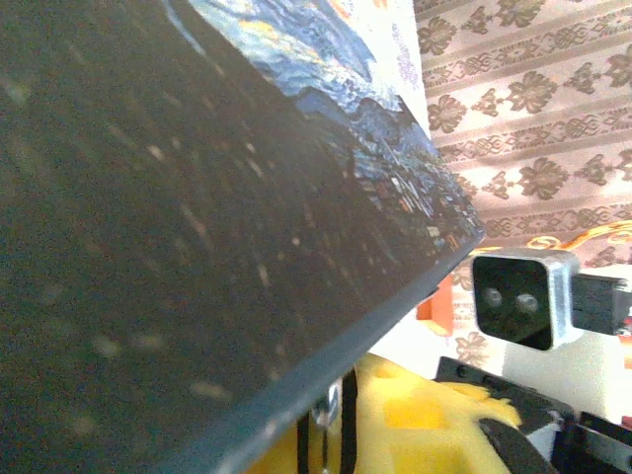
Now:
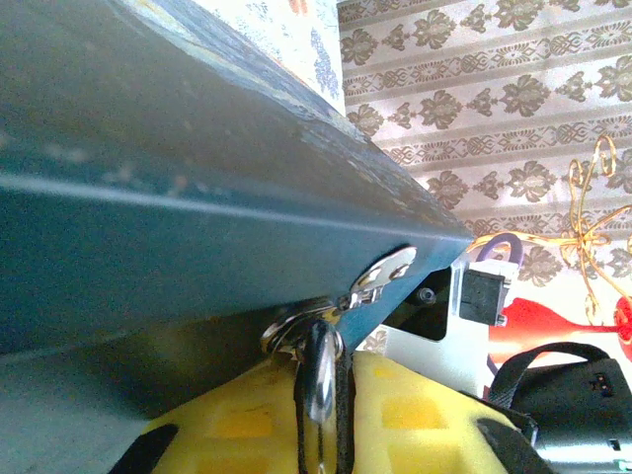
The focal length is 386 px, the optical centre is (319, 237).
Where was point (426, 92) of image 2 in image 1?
[514, 75]
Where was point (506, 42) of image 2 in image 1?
[609, 9]
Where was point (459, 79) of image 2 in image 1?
[553, 57]
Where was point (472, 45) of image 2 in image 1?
[567, 18]
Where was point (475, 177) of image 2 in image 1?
[577, 162]
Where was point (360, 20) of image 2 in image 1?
[437, 7]
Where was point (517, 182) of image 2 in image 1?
[629, 164]
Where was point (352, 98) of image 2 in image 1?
[431, 89]
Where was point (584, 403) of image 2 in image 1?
out of view
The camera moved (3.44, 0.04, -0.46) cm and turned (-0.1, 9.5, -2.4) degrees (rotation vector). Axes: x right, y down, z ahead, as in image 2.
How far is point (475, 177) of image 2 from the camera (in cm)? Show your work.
Same point in image 1: (577, 162)
Lens distortion: small
Corrected for the turn = (577, 162) rotated by (0.1, -9.5, 2.4) degrees = (496, 177)
Parallax in x = 496 - 475 = 21 px
Pixels from centre = 496 - 319 = 177 px
Depth = (focal length * move right - pixels from centre * move ahead) / parallax = (386 * 3.44 - 177 * (-0.46)) / 21 = (1327.84 - (-81.42)) / 21 = 1409.26 / 21 = 67.1 cm
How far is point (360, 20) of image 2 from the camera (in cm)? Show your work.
Same point in image 1: (437, 7)
Lens distortion: small
Corrected for the turn = (437, 7) rotated by (0.1, -9.5, 2.4) degrees = (379, 18)
Parallax in x = 379 - 360 = 19 px
Pixels from centre = 379 - 319 = 60 px
Depth = (focal length * move right - pixels from centre * move ahead) / parallax = (386 * 3.44 - 60 * (-0.46)) / 19 = (1327.84 - (-27.6)) / 19 = 1355.44 / 19 = 71.3 cm
